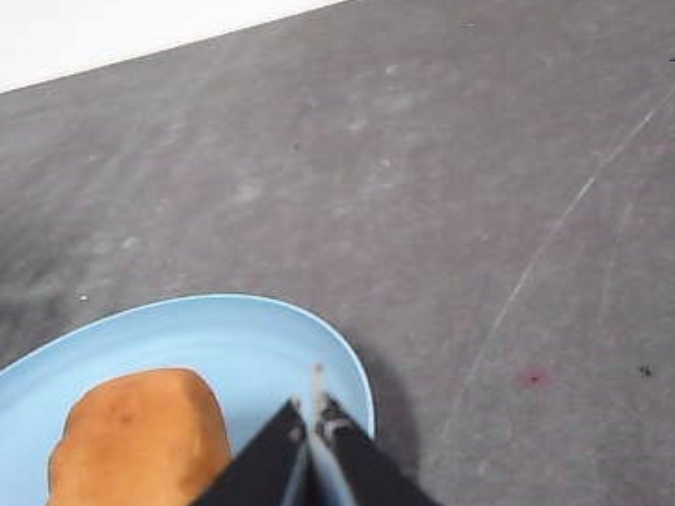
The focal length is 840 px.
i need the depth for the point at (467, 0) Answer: 65.1 centimeters.
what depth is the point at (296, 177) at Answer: 49.2 centimeters.
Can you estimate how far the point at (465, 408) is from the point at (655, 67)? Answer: 26.3 centimeters.
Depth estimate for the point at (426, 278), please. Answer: 37.1 centimeters.
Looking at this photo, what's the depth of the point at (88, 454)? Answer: 25.1 centimeters.
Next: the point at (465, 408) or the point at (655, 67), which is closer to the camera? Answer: The point at (465, 408).
